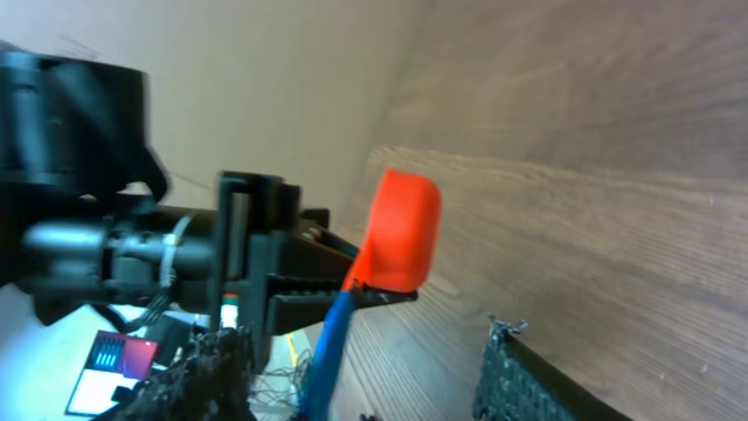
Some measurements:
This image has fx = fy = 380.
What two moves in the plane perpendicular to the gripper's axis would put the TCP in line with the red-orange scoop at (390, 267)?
The gripper should go 0.9 cm right and 2.7 cm down.

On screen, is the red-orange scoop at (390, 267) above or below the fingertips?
The red-orange scoop at (390, 267) appears above the fingertips in the shot.

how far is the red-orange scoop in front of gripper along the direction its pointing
Looks like 7.7 cm.

